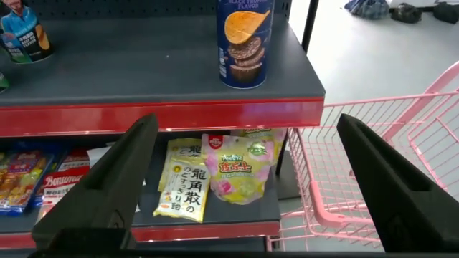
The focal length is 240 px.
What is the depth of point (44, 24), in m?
0.497
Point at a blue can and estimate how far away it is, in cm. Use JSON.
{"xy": [244, 15], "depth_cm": 24.5}
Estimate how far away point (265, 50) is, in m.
0.283
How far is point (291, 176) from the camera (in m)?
1.214
